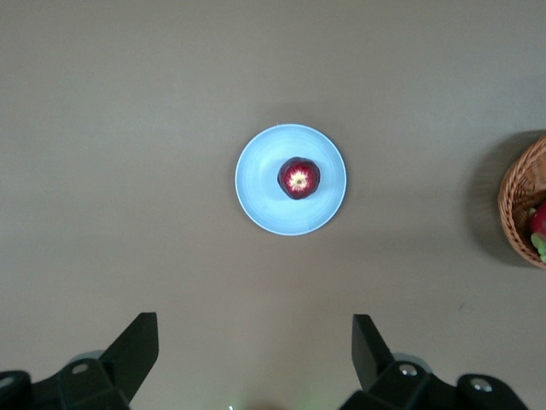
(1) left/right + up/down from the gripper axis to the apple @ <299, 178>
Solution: It's 0.047 meters to the right and 0.077 meters up in the gripper's frame.
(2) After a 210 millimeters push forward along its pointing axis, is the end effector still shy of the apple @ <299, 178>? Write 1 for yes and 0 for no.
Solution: 1
